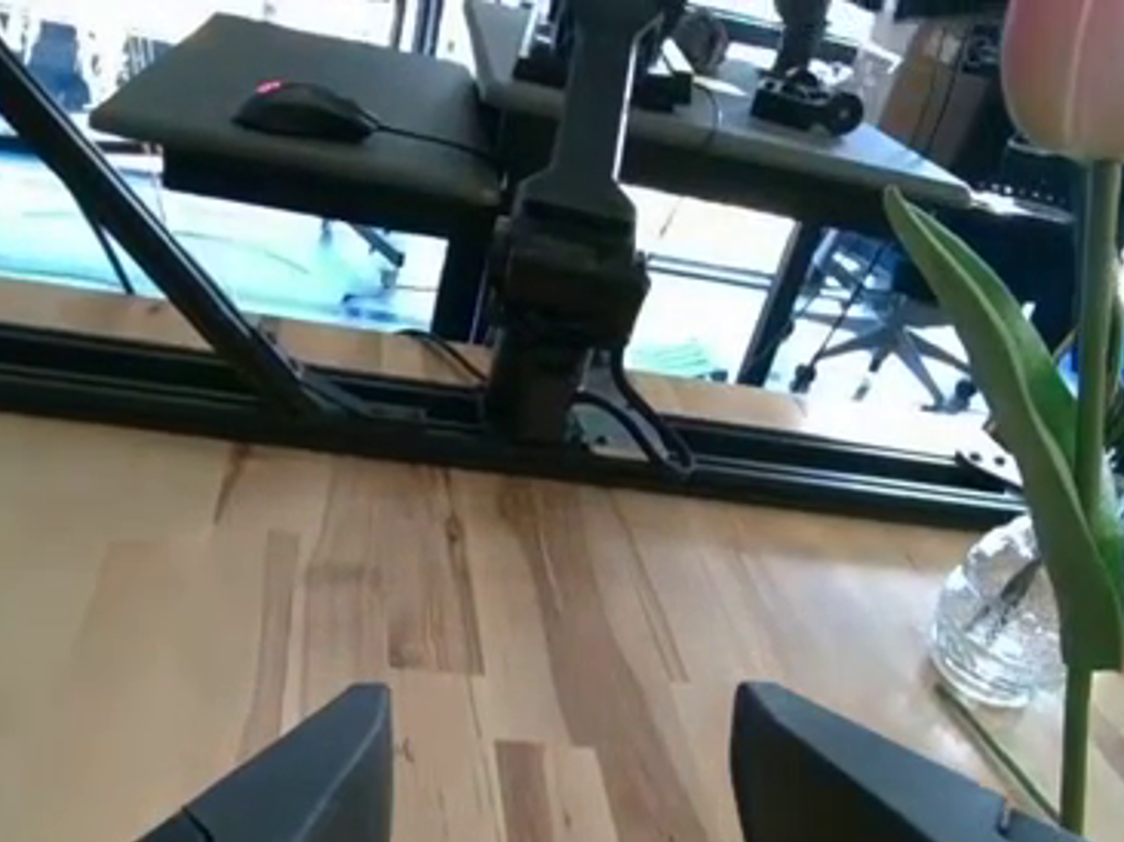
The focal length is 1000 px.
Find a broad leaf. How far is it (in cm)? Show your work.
Pixel: (1082, 536)
Edge pixels: (955, 238), (1123, 657)
Size in the image = √((1123 − 955)² + (657 − 238)²) = 451 px
Actual size ≈ 8.4 cm
Depth = focal length × actual size / size in the image = 1000 × 8.4 / 451 = 18.6 cm
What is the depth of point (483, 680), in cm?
44.7
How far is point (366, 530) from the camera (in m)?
0.53
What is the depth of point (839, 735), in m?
0.09
